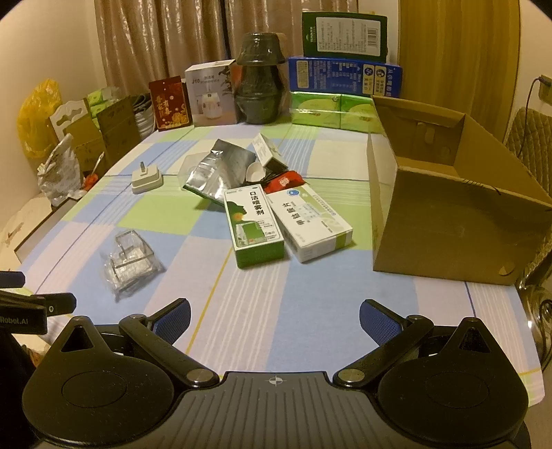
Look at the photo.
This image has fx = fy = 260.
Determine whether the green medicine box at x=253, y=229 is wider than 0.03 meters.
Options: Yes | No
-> Yes
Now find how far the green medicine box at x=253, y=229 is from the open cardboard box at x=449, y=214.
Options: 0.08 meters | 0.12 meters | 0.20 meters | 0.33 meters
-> 0.20 meters
